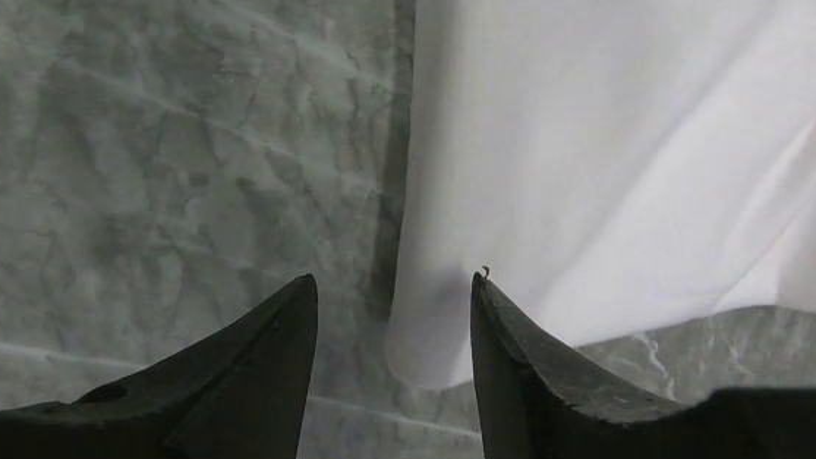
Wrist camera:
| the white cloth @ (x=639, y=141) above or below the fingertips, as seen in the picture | Above |
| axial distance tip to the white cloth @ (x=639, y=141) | 4 centimetres |
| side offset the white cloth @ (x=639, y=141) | Right 7 centimetres |
